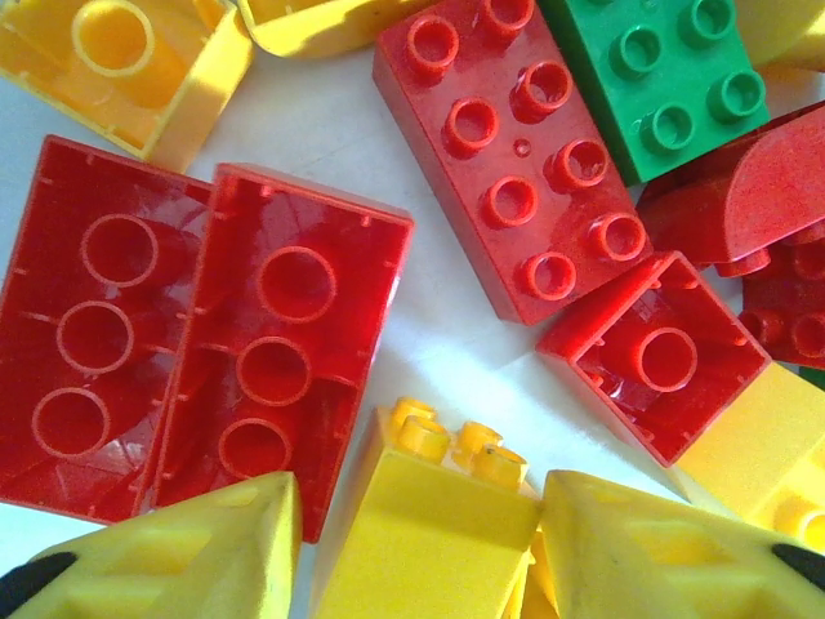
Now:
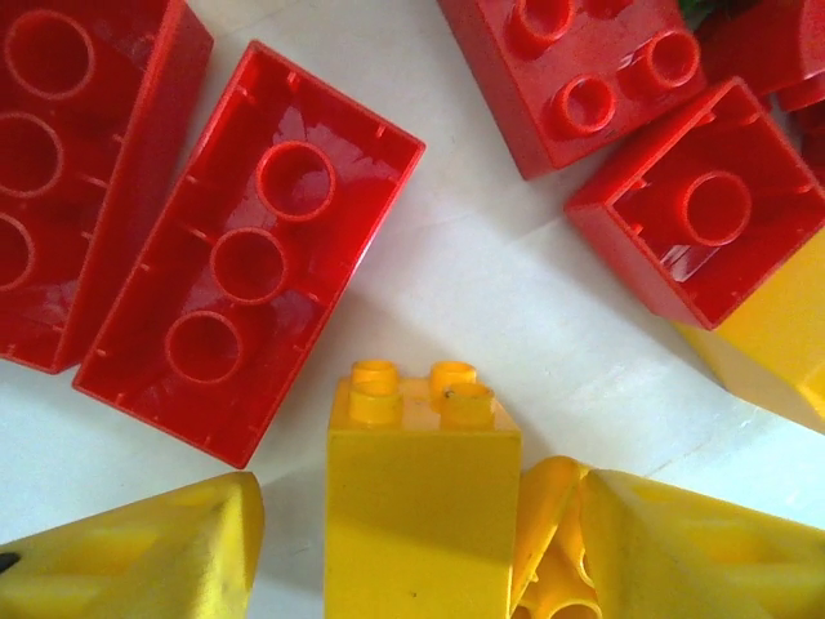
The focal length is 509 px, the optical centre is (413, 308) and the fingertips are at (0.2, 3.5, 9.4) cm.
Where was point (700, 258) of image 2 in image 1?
[655, 401]
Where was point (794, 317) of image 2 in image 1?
[740, 455]
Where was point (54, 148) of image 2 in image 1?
[125, 328]
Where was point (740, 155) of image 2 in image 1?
[685, 310]
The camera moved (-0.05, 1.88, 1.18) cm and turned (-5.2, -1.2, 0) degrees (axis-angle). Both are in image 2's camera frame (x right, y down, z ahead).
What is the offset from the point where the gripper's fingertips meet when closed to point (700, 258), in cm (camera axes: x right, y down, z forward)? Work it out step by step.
In image 1: (655, 401)
Lens distortion: small
Corrected for the turn = (655, 401) rotated by (5.2, 1.2, 0) degrees = (665, 355)
Parallax in y = 355 − 258 = 97 px
Pixels from centre = 355 − 308 = 47 px
Depth = (focal length × move down − pixels from centre × move ahead) ÷ parallax = (509 × 1.88 − 47 × 1.18) ÷ 97 = (956.92 − 55.46) ÷ 97 = 901.46 ÷ 97 = 9.3 cm
Right of the camera = (x − centre x) × depth ÷ focal length = (700 − 413) × 9.3 ÷ 509 = 5.2 cm
Down from the camera = (y − centre y) × depth ÷ focal length = (258 − 308) × 9.3 ÷ 509 = -0.9 cm
From the fingertips = (right, down, depth) − fingertips = (5.2, -0.9, 9.3) − (0.2, 3.5, 9.4) = (5.0, -4.4, -0.1) cm
Between the fingers? no
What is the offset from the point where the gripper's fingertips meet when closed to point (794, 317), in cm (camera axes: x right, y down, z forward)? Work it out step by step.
In image 1: (740, 455)
Lens distortion: small
Corrected for the turn = (740, 455) rotated by (5.2, 1.2, 0) degrees = (748, 408)
Parallax in y = 408 − 317 = 91 px
Pixels from centre = 408 − 308 = 100 px
Depth = (focal length × move down − pixels from centre × move ahead) ÷ parallax = (509 × 1.88 − 100 × 1.18) ÷ 91 = (956.92 − 118) ÷ 91 = 838.92 ÷ 91 = 9.2 cm
Right of the camera = (x − centre x) × depth ÷ focal length = (794 − 413) × 9.2 ÷ 509 = 6.9 cm
Down from the camera = (y − centre y) × depth ÷ focal length = (317 − 308) × 9.2 ÷ 509 = 0.2 cm
From the fingertips = (right, down, depth) − fingertips = (6.9, 0.2, 9.2) − (0.2, 3.5, 9.4) = (6.7, -3.3, -0.2) cm
Between the fingers? no
